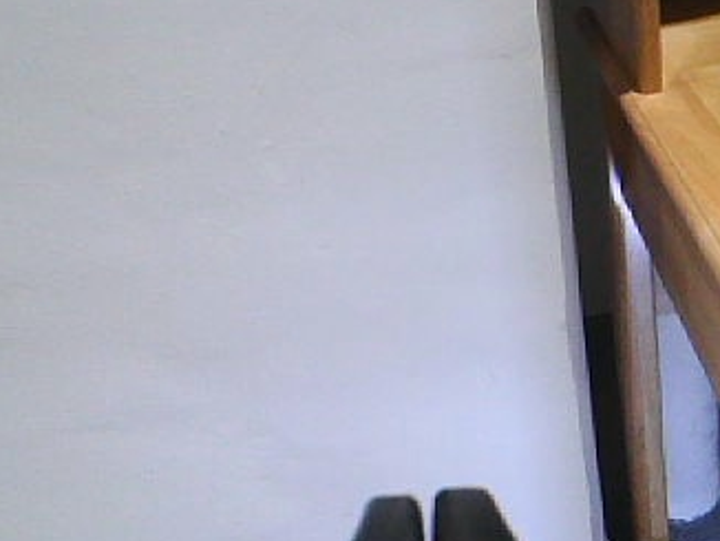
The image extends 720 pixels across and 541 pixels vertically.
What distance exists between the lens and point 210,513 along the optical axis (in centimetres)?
94.1

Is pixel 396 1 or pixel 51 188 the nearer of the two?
pixel 396 1

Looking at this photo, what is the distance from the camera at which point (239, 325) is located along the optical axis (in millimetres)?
852

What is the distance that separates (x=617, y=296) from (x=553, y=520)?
0.234 meters

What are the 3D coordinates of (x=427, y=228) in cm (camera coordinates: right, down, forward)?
(5.0, -3.1, 80.9)

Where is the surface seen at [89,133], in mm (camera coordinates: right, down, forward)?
(-188, -95, 781)

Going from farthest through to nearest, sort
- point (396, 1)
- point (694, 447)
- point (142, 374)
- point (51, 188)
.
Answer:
point (694, 447)
point (142, 374)
point (51, 188)
point (396, 1)

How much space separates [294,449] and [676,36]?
0.450 meters

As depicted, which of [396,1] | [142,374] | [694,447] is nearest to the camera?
[396,1]

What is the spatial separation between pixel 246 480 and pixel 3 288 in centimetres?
25.0

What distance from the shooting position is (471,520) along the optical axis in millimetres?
108

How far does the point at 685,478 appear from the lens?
47.81 inches

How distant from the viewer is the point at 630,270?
3.309 ft

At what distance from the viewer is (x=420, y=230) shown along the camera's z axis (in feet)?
2.660

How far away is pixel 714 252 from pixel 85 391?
1.715ft

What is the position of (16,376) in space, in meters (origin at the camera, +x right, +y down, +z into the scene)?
(-0.268, 0.084, 0.878)

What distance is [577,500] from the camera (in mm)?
929

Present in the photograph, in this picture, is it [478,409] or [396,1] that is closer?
[396,1]

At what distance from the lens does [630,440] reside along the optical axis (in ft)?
3.835

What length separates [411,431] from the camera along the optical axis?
2.946 ft

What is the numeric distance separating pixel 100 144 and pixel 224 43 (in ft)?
0.384

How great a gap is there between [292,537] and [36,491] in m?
0.217

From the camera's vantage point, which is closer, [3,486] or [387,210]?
[387,210]
